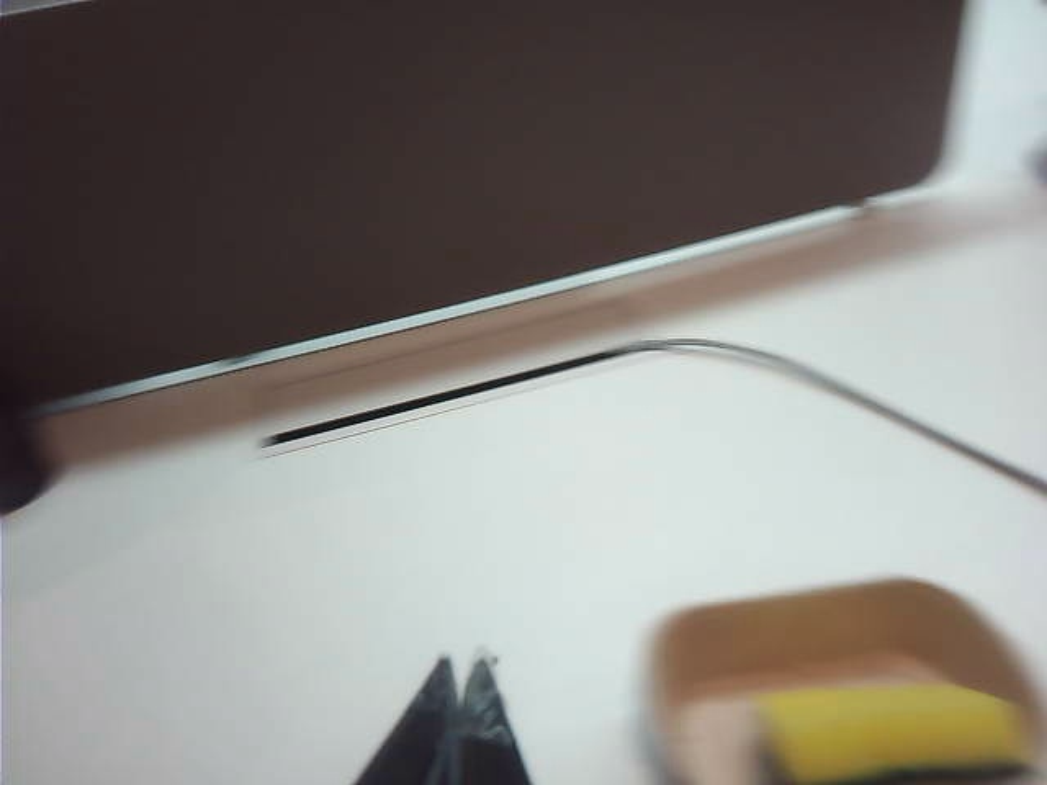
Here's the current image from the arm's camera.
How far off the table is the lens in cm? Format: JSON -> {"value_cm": 40.6}
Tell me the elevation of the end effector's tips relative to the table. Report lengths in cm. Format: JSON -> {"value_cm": 32.0}
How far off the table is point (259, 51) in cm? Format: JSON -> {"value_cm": 28.7}
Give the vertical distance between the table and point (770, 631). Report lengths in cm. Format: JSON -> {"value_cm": 3.0}
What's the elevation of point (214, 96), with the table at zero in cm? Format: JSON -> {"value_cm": 26.1}
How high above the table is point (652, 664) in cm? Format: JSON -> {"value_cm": 4.3}
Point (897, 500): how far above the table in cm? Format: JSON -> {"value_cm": 0.0}
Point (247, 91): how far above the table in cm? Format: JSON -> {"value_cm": 26.0}
